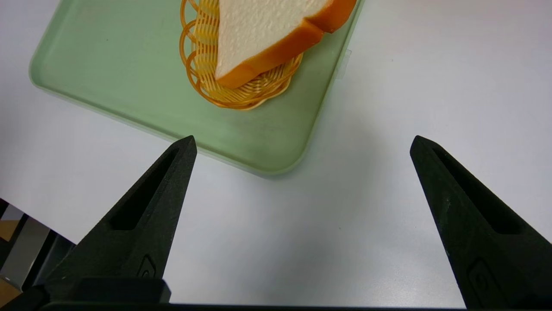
point (269,121) distance from viewpoint: 27 centimetres
point (237,156) distance from point (343,132): 10 centimetres
lens-to-point (237,156) distance: 27 centimetres
distant one of point (165,111), point (300,163): Point (165,111)
measured distance point (269,121) to point (165,111): 12 centimetres
